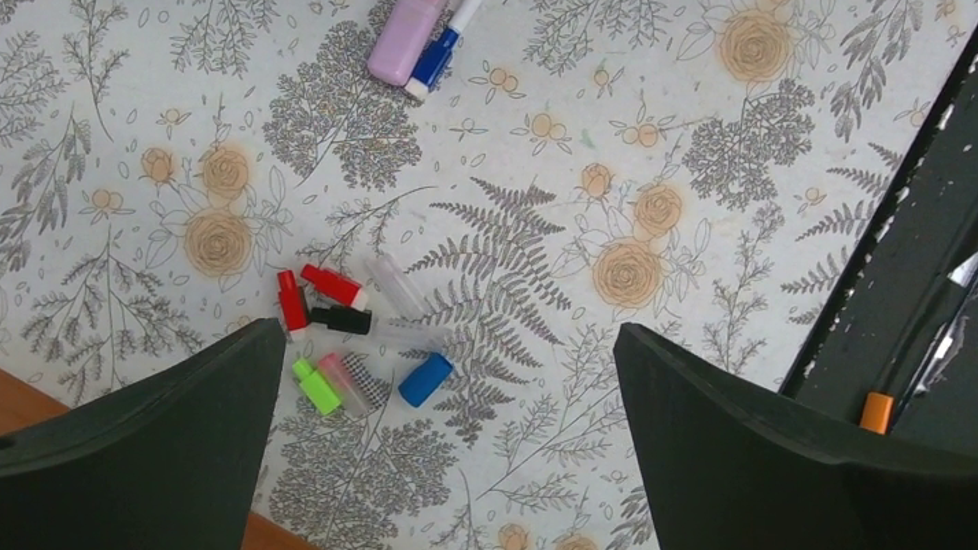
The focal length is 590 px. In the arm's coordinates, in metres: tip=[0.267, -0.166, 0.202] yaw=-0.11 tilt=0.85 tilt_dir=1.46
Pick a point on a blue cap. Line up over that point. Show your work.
Blue cap: pixel (425, 377)
Spot straight below the gripper: (451, 282)
Offset right in the picture ≈ -0.014 m
Offset up in the picture ≈ -0.053 m
Picture right, in the arm's axes = (cos(yaw), sin(yaw)) = (cos(-0.11), sin(-0.11)) = (0.994, -0.110)
Picture up, in the arm's axes = (-sin(yaw), cos(yaw)) = (0.110, 0.994)
Move = offset right × picture right + offset up × picture up = -0.014 × (0.994, -0.110) + (-0.053) × (0.110, 0.994) = (-0.020, -0.051) m
New position = tip + move = (0.267, -0.166) + (-0.020, -0.051) = (0.247, -0.217) m
Distance to move = √((-0.020)² + (-0.051)²) = 0.055 m
Lined up before moving (within 0.02 m)? 0.055 ≥ 0.02, so no
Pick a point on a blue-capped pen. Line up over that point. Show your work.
Blue-capped pen: pixel (438, 52)
Spot straight below the gripper: (451, 282)
Offset right in the picture ≈ -0.008 m
Offset up in the picture ≈ 0.127 m
Picture right, in the arm's axes = (cos(yaw), sin(yaw)) = (cos(-0.11), sin(-0.11)) = (0.994, -0.110)
Picture up, in the arm's axes = (-sin(yaw), cos(yaw)) = (0.110, 0.994)
Move = offset right × picture right + offset up × picture up = -0.008 × (0.994, -0.110) + 0.127 × (0.110, 0.994) = (0.006, 0.127) m
New position = tip + move = (0.267, -0.166) + (0.006, 0.127) = (0.273, -0.039) m
Distance to move = √(0.006² + 0.127²) = 0.127 m
Lined up before moving (within 0.02 m)? 0.127 ≥ 0.02, so no
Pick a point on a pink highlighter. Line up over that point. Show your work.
Pink highlighter: pixel (421, 0)
Spot straight below the gripper: (451, 282)
Offset right in the picture ≈ -0.017 m
Offset up in the picture ≈ 0.152 m
Picture right, in the arm's axes = (cos(yaw), sin(yaw)) = (cos(-0.11), sin(-0.11)) = (0.994, -0.110)
Picture up, in the arm's axes = (-sin(yaw), cos(yaw)) = (0.110, 0.994)
Move = offset right × picture right + offset up × picture up = -0.017 × (0.994, -0.110) + 0.152 × (0.110, 0.994) = (0.000, 0.153) m
New position = tip + move = (0.267, -0.166) + (0.000, 0.153) = (0.267, -0.013) m
Distance to move = √(0.000² + 0.153²) = 0.153 m
Lined up before moving (within 0.02 m)? 0.153 ≥ 0.02, so no
